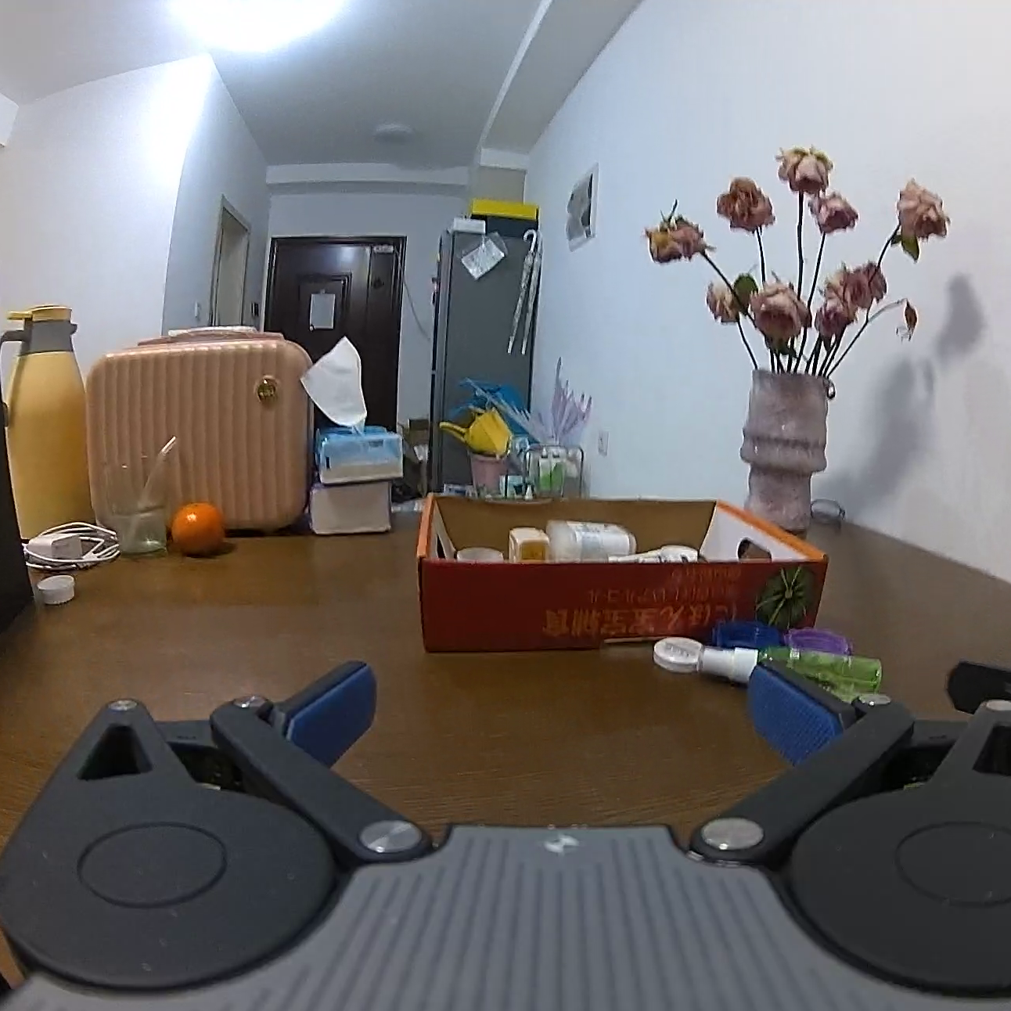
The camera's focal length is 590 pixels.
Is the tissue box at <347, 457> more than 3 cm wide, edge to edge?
yes
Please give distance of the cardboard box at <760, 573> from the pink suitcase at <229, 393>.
59.4 cm
